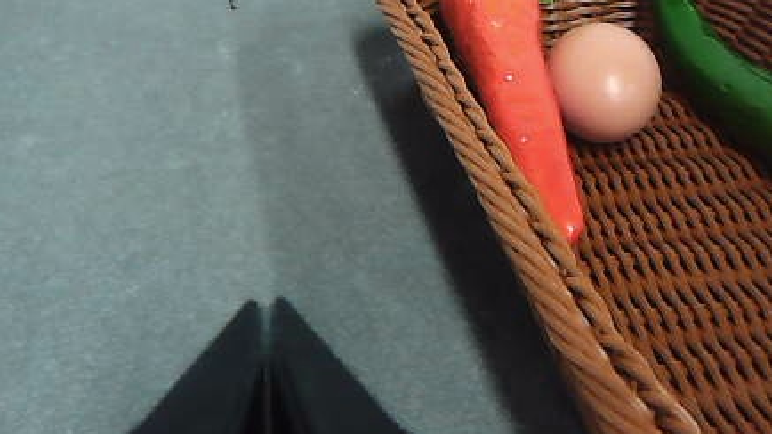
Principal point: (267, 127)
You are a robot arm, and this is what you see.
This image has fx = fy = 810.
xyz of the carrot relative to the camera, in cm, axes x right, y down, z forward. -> (9.2, -5.2, 33.4)
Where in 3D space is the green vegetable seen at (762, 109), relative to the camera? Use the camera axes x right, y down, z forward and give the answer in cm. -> (19.1, -0.7, 31.4)
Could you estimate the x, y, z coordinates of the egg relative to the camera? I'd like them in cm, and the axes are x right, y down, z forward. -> (13.2, -2.3, 31.9)
